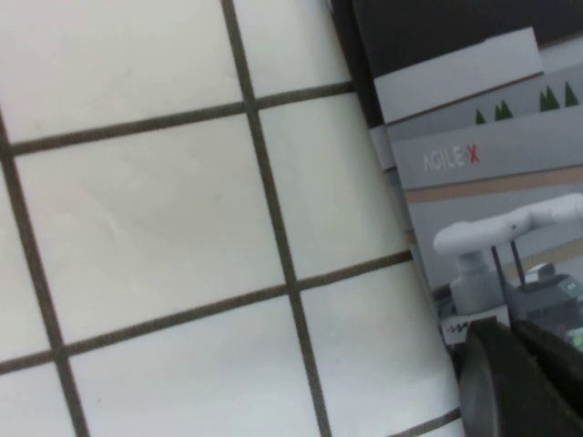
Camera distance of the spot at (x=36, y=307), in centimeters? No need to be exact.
It's 14 cm away.

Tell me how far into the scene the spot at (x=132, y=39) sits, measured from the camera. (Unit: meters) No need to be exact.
Roughly 0.15 m from the viewpoint.

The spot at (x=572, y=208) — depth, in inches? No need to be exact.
I'd estimate 6 in.

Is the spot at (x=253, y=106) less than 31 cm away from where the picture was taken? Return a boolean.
True

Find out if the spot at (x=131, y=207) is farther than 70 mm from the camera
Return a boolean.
True

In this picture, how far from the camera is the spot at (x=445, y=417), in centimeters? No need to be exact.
Its depth is about 18 cm.

